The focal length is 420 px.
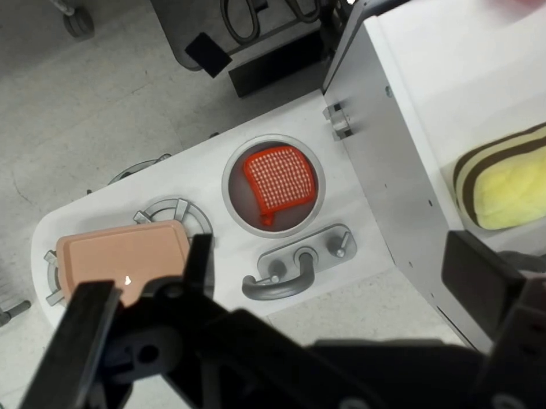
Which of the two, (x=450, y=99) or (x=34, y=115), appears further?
(x=34, y=115)

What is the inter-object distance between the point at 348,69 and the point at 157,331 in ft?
1.07

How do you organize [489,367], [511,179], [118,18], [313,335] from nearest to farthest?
[489,367] < [511,179] < [118,18] < [313,335]

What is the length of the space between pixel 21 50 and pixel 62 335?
124.8 centimetres

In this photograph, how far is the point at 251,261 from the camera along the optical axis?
0.69 meters

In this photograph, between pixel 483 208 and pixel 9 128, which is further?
pixel 9 128

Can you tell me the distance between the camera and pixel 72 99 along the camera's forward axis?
43.28 inches

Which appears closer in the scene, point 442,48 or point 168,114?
point 442,48

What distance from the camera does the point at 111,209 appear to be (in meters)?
0.69

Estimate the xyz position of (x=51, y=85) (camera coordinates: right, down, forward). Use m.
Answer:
(-0.587, -0.317, 1.097)

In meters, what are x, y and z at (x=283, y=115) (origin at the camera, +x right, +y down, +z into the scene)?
(0.015, -0.137, 0.653)

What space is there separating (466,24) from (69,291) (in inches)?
25.81

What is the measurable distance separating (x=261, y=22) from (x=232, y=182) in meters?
0.32

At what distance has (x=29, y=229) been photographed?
1155 mm

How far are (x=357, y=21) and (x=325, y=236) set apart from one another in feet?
1.36

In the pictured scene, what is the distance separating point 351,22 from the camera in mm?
312

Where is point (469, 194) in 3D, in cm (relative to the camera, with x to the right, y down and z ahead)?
(11.3, -0.6, 25.0)

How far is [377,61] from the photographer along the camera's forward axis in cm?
28.2

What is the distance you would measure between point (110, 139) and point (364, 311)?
825mm

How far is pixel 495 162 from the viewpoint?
0.798 ft

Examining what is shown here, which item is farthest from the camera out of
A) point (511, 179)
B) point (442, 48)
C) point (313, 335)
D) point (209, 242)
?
point (313, 335)

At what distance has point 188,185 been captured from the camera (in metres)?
0.68

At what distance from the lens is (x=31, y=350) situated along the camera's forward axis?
47.35 inches
